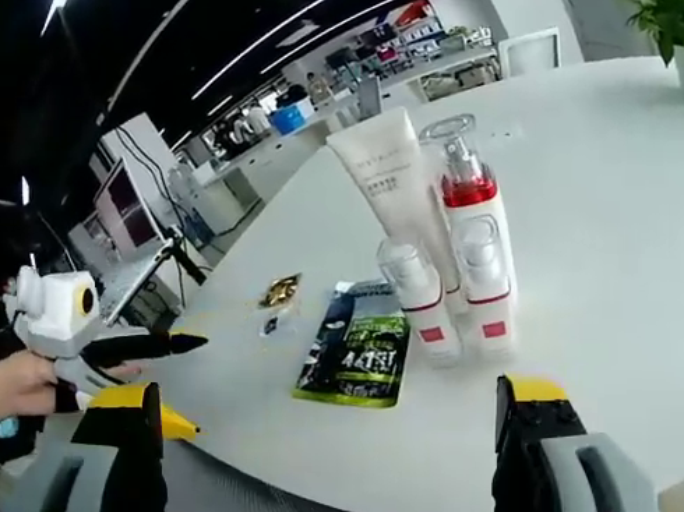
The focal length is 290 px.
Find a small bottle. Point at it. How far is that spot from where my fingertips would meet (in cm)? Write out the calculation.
Where the fingertips would meet: at (351, 372), depth ~ 12.8 cm
Small bottle: at (405, 264), depth ~ 16.4 cm
Forward = object depth - fingertip depth = 16.4 - 12.8 = 3.6 cm
Right of the fingertips ~ 3.4 cm
Down from the fingertips ~ -4.9 cm
Total distance = sqrt(forward**2 + right**2 + down**2) = sqrt(3.6**2 + 3.4**2 + (-4.9)**2) = 7.0 cm
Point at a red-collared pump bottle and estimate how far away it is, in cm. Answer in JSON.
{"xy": [466, 183], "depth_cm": 16.5}
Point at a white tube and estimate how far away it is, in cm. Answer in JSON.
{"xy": [377, 149], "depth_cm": 18.5}
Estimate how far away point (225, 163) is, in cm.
368.4
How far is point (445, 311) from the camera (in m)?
0.18
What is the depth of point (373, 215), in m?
0.49
